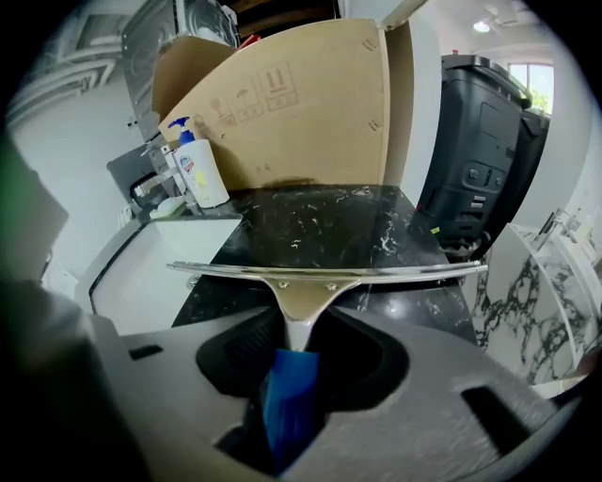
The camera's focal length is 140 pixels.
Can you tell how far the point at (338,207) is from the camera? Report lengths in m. 0.222 metres.
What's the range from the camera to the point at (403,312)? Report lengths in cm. 10.8 centimetres.
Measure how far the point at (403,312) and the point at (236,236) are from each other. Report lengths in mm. 230 millimetres.
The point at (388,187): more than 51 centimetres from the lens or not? No.
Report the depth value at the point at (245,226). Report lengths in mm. 219 millimetres.
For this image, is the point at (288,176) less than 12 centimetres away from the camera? No.
